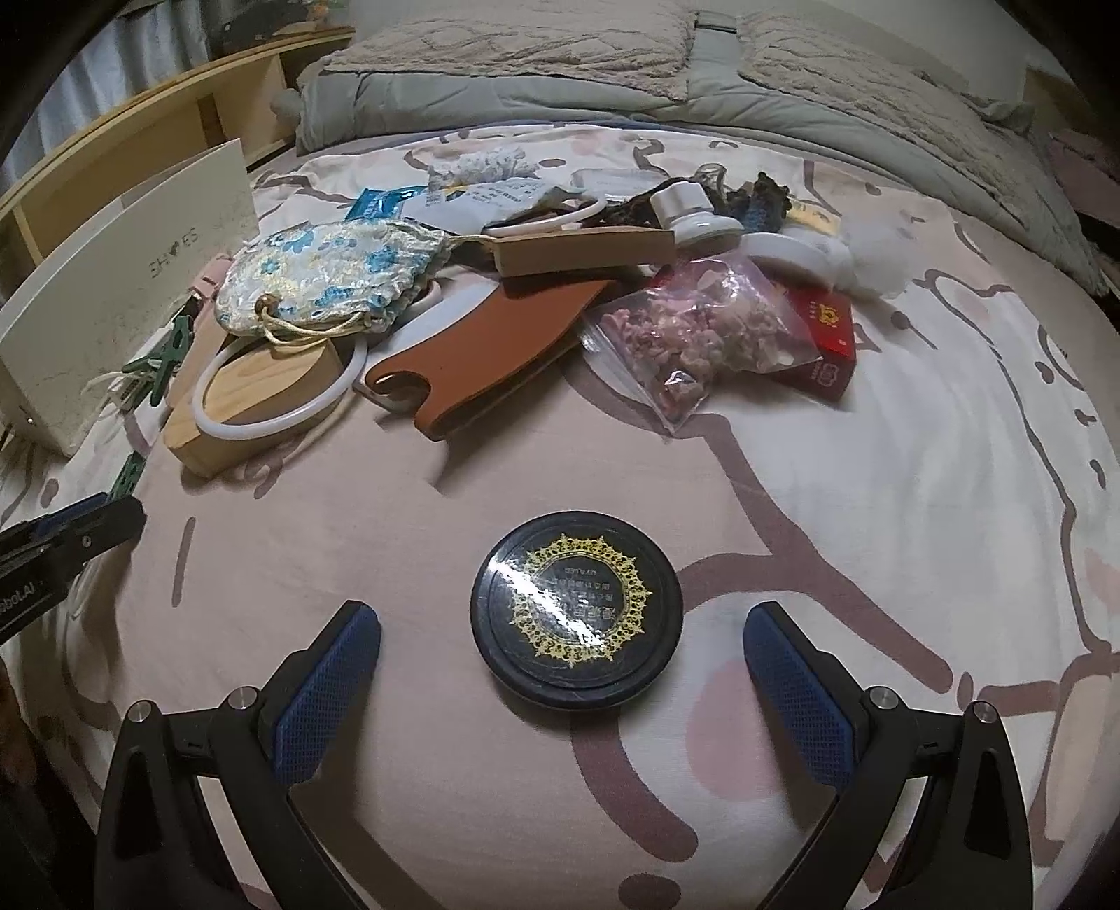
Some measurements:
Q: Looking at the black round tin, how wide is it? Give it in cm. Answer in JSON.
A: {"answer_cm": 4.7}
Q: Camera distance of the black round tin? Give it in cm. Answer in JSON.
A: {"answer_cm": 9.0}
